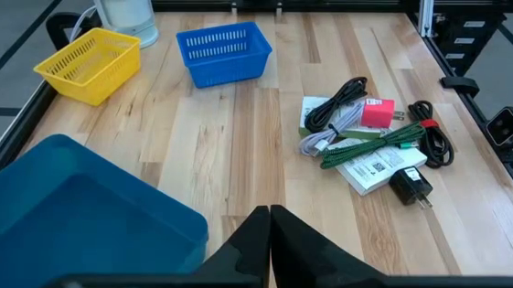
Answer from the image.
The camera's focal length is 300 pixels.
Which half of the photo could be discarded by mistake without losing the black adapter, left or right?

Left.

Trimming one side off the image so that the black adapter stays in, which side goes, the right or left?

Left.

